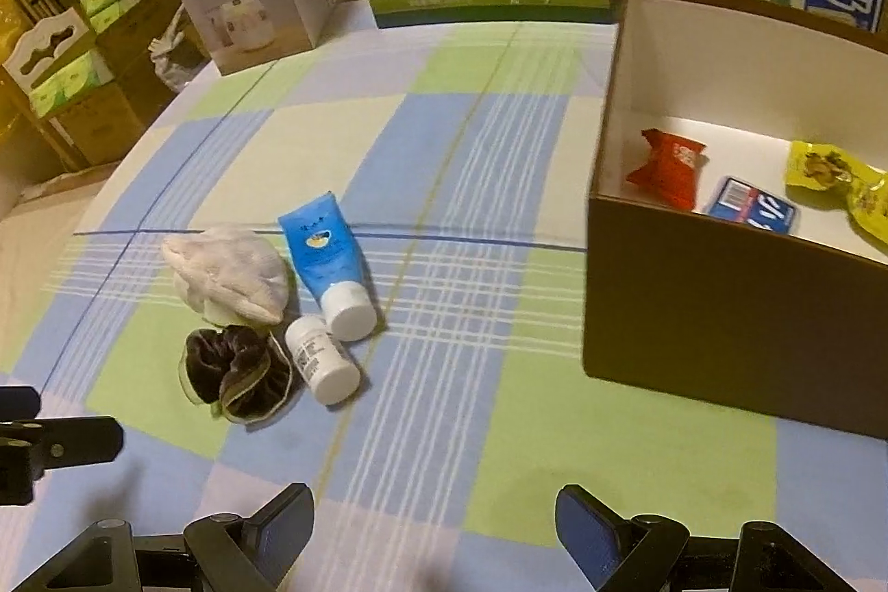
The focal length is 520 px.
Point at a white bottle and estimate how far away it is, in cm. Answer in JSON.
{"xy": [323, 360], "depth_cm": 26.1}
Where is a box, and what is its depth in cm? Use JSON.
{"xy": [778, 321], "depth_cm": 16.2}
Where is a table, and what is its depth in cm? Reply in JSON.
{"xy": [436, 444], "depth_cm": 25.3}
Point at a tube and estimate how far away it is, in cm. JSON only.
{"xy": [327, 266], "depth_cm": 30.4}
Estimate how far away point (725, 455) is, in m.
0.216
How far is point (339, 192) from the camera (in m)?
0.367
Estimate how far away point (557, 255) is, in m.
0.296
